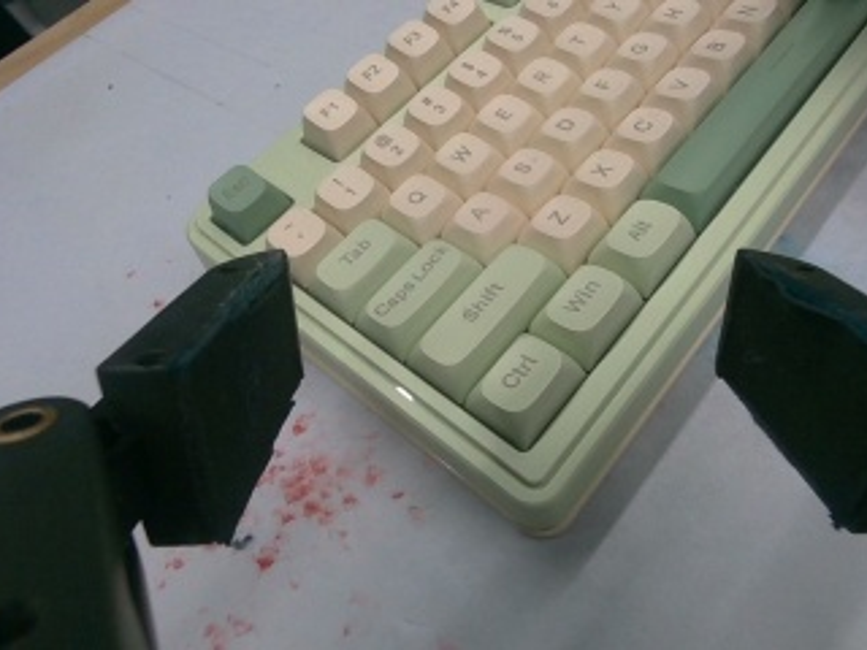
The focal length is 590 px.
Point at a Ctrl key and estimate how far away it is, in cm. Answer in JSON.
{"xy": [521, 394], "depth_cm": 12.5}
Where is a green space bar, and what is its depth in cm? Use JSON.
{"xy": [697, 182], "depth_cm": 14.6}
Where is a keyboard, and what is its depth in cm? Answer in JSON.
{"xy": [513, 193], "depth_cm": 15.6}
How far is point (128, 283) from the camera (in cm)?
21.6
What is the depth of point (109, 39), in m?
0.33
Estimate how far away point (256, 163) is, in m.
0.19
